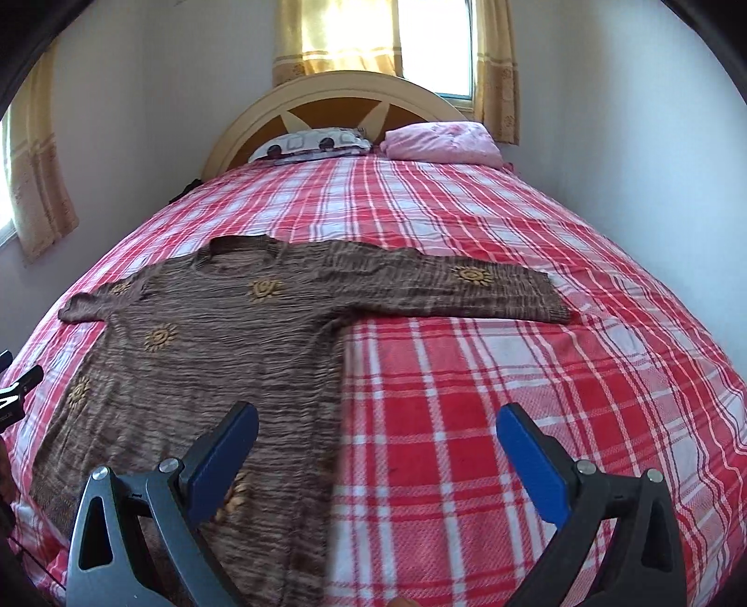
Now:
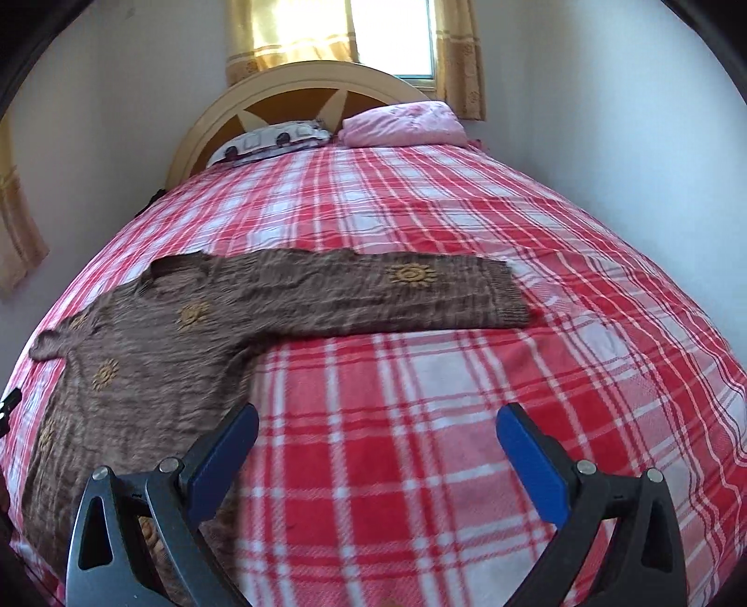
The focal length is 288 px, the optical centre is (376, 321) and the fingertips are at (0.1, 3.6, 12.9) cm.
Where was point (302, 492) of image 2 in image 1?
[403, 438]
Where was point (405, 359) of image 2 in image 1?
[479, 338]
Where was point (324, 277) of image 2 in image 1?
[396, 269]
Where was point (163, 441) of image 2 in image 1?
[245, 398]
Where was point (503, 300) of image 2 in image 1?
[548, 302]
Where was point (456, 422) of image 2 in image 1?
[525, 385]
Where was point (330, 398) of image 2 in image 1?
[422, 362]
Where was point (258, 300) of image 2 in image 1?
[336, 282]
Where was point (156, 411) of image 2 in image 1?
[231, 371]
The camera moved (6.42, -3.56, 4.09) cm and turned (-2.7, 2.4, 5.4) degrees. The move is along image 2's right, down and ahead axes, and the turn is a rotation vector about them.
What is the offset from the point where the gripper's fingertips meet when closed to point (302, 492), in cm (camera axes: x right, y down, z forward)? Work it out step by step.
Same point in image 1: (403, 438)
Lens distortion: too large to triangulate
Depth ≈ 15.2 cm
Right of the camera ≈ -4.6 cm
Down from the camera ≈ 10.6 cm
Offset = (right, down, depth) - fingertips = (-4.6, 10.6, 15.2) - (0.1, 3.6, 12.9) = (-4.7, 7.0, 2.3) cm
If I closed now, would that point be between the fingertips? no
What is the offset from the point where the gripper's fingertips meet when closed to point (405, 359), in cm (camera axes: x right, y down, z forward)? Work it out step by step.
Same point in image 1: (479, 338)
Lens distortion: too large to triangulate
Depth ≈ 22.5 cm
Right of the camera = (x - centre x) × depth / focal length = (405 - 376) × 22.5 / 288 = 2.3 cm
Down from the camera = (y - centre y) × depth / focal length = (359 - 321) × 22.5 / 288 = 3.0 cm
Offset = (right, down, depth) - fingertips = (2.3, 3.0, 22.5) - (0.1, 3.6, 12.9) = (2.2, -0.6, 9.6) cm
If I closed now, would that point be between the fingertips? no
